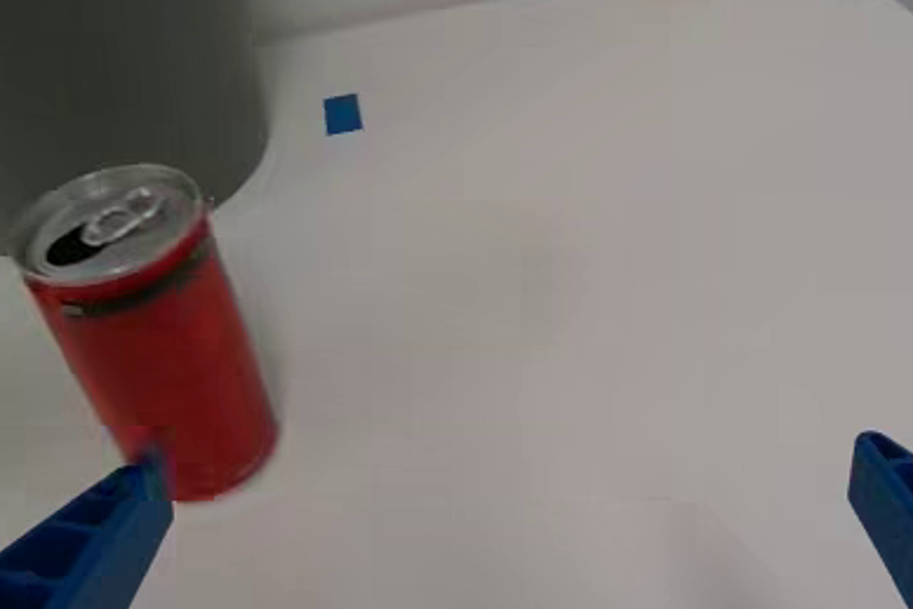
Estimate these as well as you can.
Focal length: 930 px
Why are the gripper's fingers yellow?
The gripper's fingers are blue, not yellow.
What's the real length of the red can located at (149, 342), longest dimension in millimetres? Number only.
112
what depth is the red can located at (149, 342) at
In millimetres, please. Number only.
261
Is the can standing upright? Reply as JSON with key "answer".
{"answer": "yes"}
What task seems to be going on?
Probably picking up a drink can
